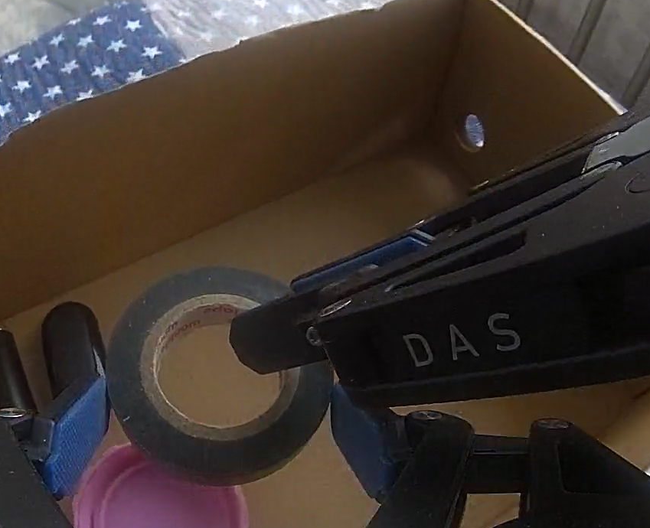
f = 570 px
**Question:** distance camera pixel (x=237, y=93)
[millimetres] No need to be exact.
**Answer:** 232 millimetres

**Question:** Pixel (x=633, y=523) and pixel (x=197, y=0): which of them is farther from the lens?
**Answer:** pixel (x=197, y=0)

**Question:** How far away does pixel (x=106, y=394) sit from the point where this was shot, in millimetres? No need to be exact.
**Answer:** 122 millimetres

**Question:** delta depth pixel (x=125, y=242) vs pixel (x=118, y=96), in millimetres? No need to be exact.
**Answer:** 68 millimetres

**Question:** How far is it from pixel (x=106, y=394) over to pixel (x=118, y=96), in millimetres? No need to be exact.
**Answer:** 122 millimetres

**Question:** What distance is there between pixel (x=25, y=397) and pixel (x=237, y=93), in millimetres? No need to be exact.
**Answer:** 160 millimetres

**Question:** Estimate the true distance between pixel (x=197, y=0) and pixel (x=125, y=242). [millimetres] No need to be exact.
**Answer:** 232 millimetres

